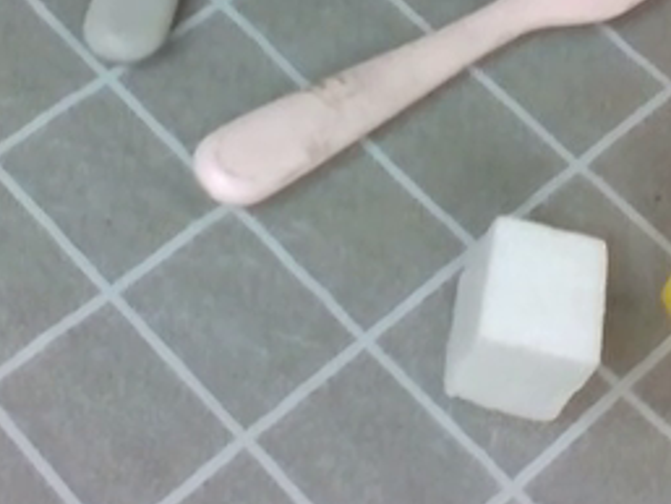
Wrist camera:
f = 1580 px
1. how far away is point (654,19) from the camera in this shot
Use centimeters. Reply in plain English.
Point (654,19) appears at a camera distance of 45.1 cm.
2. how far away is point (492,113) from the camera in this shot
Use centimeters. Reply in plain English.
Point (492,113) appears at a camera distance of 42.7 cm.
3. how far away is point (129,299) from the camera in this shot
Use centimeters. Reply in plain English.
Point (129,299) appears at a camera distance of 38.4 cm.
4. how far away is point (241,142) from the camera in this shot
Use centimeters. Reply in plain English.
Point (241,142) appears at a camera distance of 39.8 cm.
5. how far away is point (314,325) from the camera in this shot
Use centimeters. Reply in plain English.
Point (314,325) appears at a camera distance of 38.9 cm.
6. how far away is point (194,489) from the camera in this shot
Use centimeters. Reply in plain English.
Point (194,489) appears at a camera distance of 36.5 cm.
